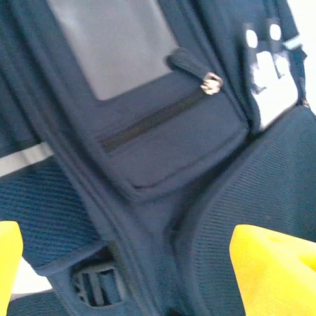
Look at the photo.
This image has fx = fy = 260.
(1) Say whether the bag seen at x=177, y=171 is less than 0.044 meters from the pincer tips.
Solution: No.
